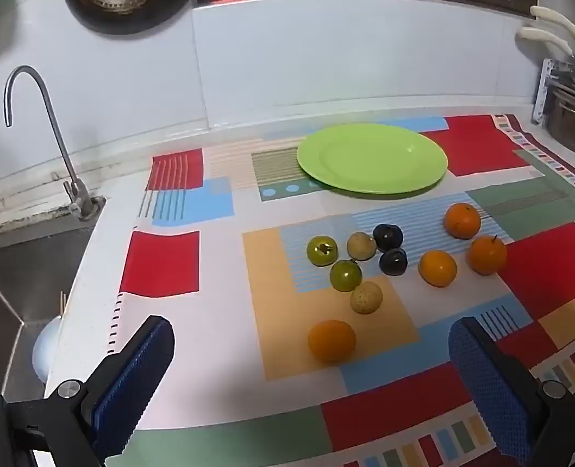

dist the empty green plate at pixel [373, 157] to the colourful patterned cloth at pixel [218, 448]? About 42.3 cm, straight-line.
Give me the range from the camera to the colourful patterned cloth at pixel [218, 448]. Somewhere near 19.2 cm.
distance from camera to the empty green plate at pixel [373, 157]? The depth is 47.5 cm.
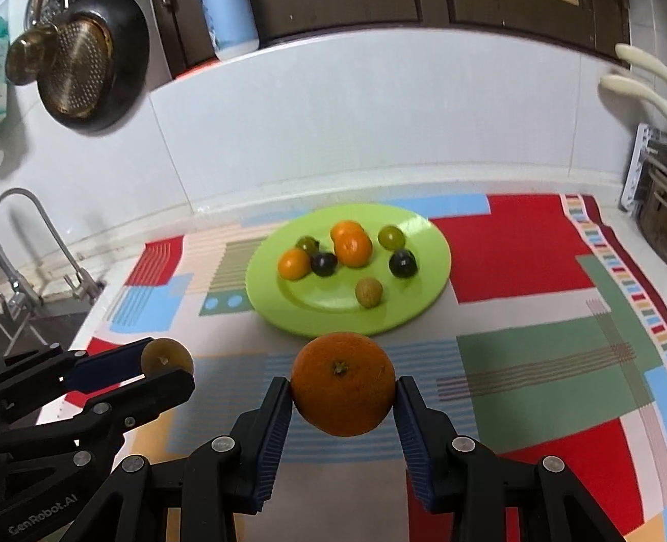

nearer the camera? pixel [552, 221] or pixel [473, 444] pixel [473, 444]
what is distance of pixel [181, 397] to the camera About 12.1 cm.
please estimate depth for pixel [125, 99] That's 30.8 cm.
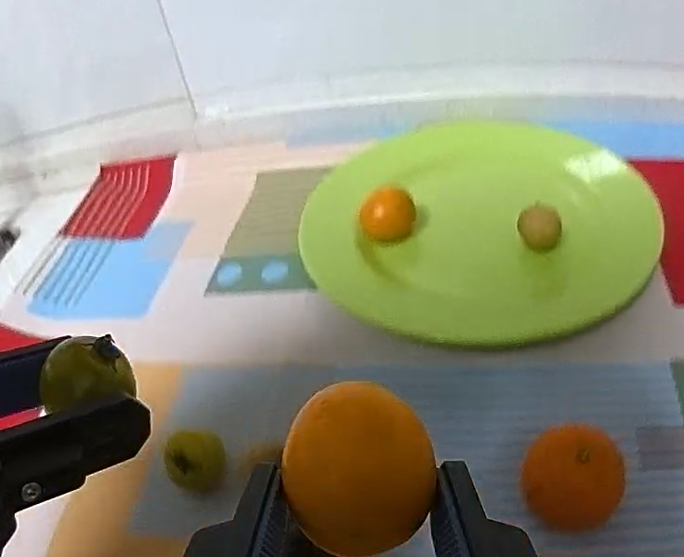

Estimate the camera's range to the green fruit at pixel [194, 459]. Its depth is about 23.0 cm.
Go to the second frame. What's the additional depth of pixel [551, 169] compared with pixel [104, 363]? It's 24.8 cm deeper.
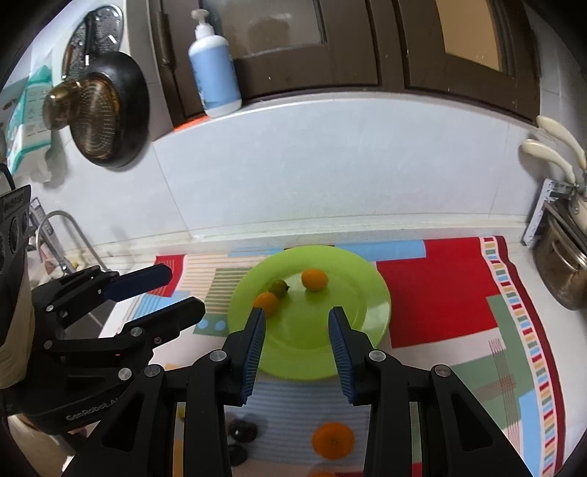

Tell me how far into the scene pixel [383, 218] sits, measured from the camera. 34.7 cm from the camera.
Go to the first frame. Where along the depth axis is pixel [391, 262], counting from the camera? 29.2 cm, roughly.
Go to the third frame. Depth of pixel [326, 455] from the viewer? 10.3 cm or so.
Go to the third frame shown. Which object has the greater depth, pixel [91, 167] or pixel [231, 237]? Farther: pixel [91, 167]
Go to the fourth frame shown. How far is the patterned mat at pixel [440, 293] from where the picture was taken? About 28.0 cm from the camera.
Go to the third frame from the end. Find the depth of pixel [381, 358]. 11.3 cm or so.
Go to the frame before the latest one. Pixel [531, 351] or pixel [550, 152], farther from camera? Pixel [550, 152] sits farther back.
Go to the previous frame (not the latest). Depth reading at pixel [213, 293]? Close to 35.0 cm.
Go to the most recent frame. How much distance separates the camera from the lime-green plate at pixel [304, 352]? I'd estimate 25.2 cm.
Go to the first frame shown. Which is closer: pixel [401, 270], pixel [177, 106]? Pixel [401, 270], I think.
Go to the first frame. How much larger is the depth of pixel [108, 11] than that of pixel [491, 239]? by 6.2 cm
